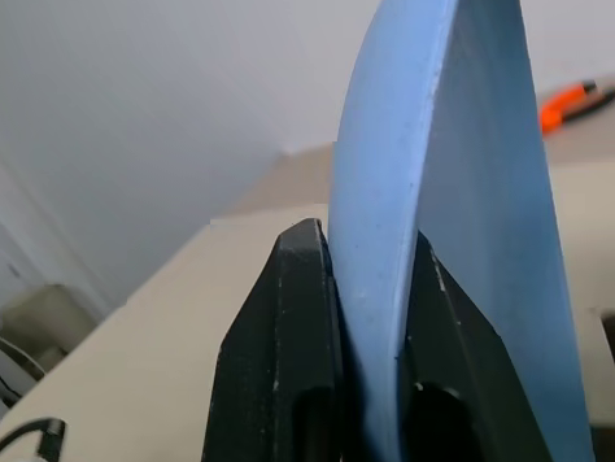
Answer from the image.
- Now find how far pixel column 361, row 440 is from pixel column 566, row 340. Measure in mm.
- roughly 158 millimetres
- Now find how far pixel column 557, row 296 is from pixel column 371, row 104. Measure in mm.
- roughly 156 millimetres
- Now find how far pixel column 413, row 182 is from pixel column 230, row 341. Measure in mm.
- roughly 30 millimetres
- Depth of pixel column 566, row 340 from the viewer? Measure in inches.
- About 7.6 inches from the camera.
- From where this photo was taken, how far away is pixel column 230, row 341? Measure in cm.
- Depth: 6.4 centimetres.
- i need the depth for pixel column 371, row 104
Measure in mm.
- Somewhere near 72 millimetres.
